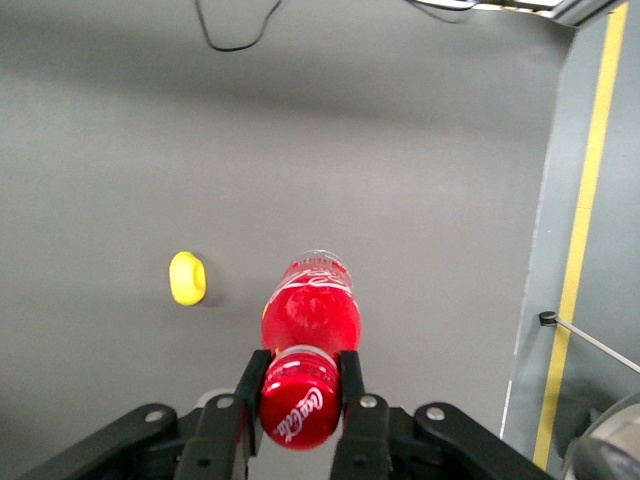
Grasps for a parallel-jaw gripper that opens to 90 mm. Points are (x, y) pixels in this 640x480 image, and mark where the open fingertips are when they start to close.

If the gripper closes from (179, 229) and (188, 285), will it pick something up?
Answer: No

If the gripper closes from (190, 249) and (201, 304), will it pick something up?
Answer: Yes

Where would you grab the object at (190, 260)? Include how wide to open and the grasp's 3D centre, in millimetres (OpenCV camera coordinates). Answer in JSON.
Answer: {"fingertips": [[166, 281], [210, 274]], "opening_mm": 70, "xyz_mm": [-217, 60, 612]}

